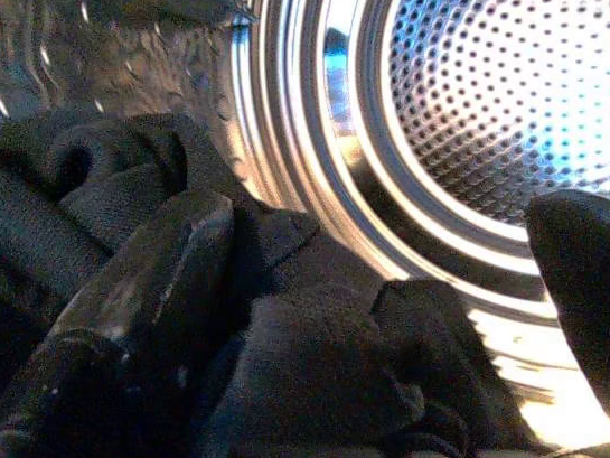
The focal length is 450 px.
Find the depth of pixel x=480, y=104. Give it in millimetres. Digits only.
435
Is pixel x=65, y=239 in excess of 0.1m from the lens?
no
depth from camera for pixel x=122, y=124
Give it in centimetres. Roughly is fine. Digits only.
11
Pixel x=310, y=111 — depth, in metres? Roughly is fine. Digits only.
0.47
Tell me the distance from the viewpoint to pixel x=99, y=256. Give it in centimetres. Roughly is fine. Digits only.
9
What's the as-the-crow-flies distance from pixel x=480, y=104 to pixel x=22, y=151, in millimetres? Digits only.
421
